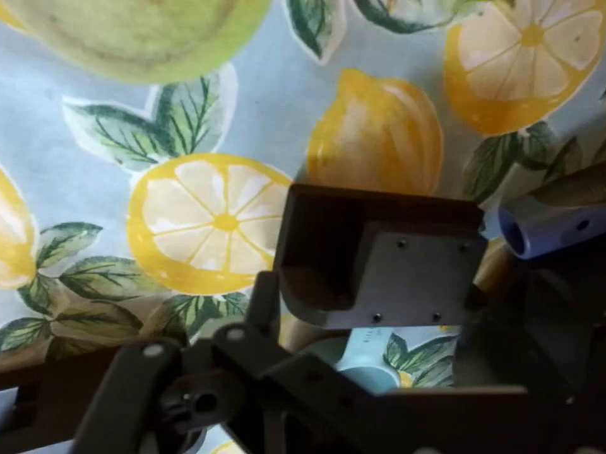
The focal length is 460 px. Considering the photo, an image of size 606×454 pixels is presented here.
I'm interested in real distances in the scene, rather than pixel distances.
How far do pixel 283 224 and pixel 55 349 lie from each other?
0.127 meters

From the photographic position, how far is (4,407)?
0.704 feet

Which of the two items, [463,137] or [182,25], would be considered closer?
[182,25]

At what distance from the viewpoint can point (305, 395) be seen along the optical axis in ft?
0.281

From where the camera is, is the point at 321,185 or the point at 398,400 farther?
the point at 321,185

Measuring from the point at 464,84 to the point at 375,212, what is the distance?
0.227 feet

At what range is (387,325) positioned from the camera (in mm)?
196

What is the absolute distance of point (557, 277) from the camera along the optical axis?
0.471 feet

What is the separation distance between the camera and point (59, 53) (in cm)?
15.2

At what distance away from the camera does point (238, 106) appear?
17.8 cm

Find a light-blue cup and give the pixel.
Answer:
(372, 375)

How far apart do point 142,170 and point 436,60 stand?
126mm

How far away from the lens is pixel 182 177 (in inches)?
7.43

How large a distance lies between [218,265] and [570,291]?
14.6cm

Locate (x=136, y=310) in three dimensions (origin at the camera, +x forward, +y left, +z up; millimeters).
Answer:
(222, 79, -40)

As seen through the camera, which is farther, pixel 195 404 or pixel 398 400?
pixel 195 404

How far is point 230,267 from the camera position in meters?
0.222

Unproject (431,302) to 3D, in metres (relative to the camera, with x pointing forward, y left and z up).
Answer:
(0.197, -0.055, -0.033)
